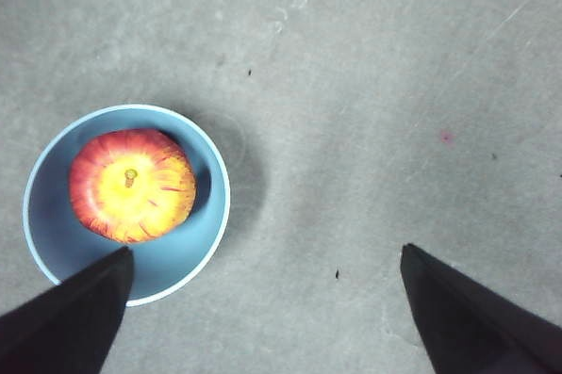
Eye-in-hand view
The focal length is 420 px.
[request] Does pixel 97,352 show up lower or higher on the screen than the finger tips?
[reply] lower
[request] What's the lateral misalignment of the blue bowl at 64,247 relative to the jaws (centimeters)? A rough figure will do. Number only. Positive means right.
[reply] -12
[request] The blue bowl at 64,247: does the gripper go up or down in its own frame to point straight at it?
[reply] down
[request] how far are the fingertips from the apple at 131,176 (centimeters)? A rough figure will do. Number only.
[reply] 15
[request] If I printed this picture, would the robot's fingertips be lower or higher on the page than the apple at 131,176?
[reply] lower
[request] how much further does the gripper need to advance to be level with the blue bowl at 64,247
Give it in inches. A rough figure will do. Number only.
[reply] 5
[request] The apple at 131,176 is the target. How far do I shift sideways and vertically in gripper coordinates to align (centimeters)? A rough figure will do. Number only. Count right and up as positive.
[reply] -8, -3
